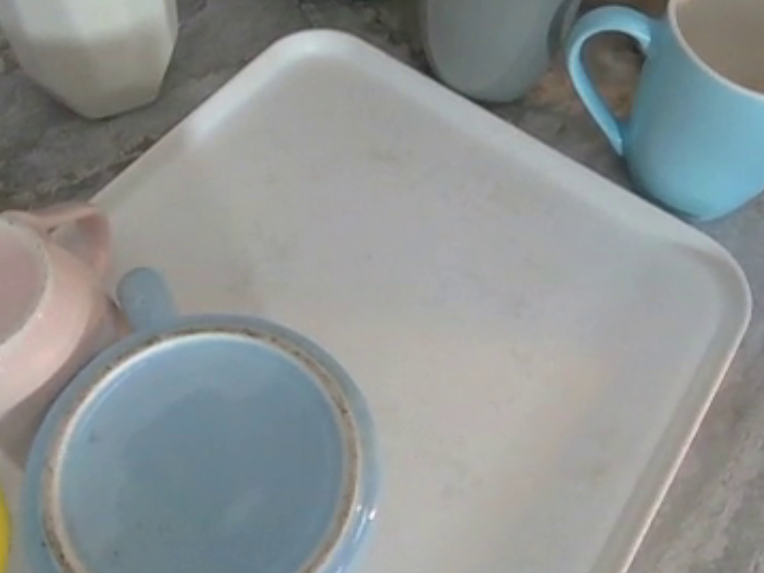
If the light blue mug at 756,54 were shoved to the left across the picture, would it head toward the edge or the middle?
the middle

Which border of the frame, left or right, lies furthest from the white tray at 538,332?
left

